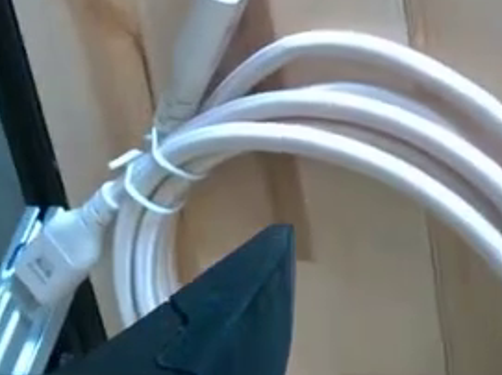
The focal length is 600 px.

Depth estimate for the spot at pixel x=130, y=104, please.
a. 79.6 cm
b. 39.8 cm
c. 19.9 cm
c. 19.9 cm
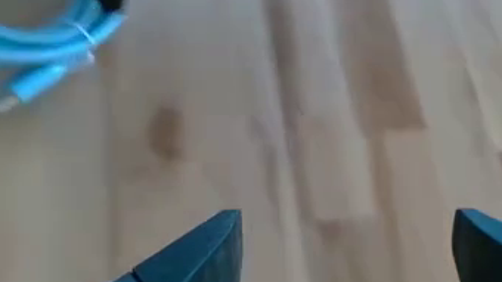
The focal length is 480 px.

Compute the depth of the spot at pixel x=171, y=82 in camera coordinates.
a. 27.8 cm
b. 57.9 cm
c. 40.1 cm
a. 27.8 cm
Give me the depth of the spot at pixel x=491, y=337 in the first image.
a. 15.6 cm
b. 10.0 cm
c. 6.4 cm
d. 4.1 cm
a. 15.6 cm
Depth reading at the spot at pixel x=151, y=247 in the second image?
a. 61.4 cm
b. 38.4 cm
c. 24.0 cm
c. 24.0 cm
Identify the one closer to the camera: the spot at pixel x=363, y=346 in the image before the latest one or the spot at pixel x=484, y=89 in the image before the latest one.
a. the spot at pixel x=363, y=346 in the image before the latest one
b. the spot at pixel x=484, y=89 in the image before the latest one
b. the spot at pixel x=484, y=89 in the image before the latest one
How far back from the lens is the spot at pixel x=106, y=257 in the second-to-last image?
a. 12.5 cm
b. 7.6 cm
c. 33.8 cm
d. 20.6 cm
d. 20.6 cm
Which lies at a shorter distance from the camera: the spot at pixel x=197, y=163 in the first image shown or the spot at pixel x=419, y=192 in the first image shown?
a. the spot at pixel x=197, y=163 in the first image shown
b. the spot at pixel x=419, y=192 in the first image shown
b. the spot at pixel x=419, y=192 in the first image shown
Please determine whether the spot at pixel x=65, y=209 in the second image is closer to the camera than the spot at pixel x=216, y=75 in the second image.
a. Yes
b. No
a. Yes
